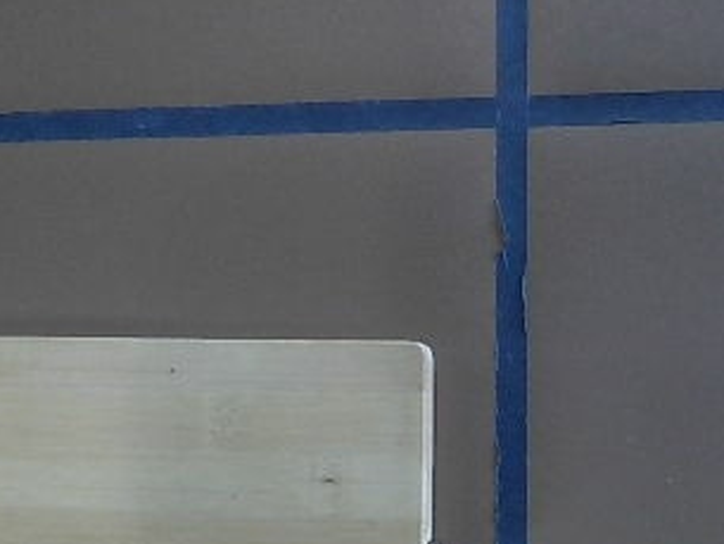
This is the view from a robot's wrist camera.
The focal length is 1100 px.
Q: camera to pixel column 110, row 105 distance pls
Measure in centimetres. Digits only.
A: 39.1
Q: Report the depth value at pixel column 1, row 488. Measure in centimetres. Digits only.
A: 36.9
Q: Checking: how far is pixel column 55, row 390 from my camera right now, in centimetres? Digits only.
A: 37.0
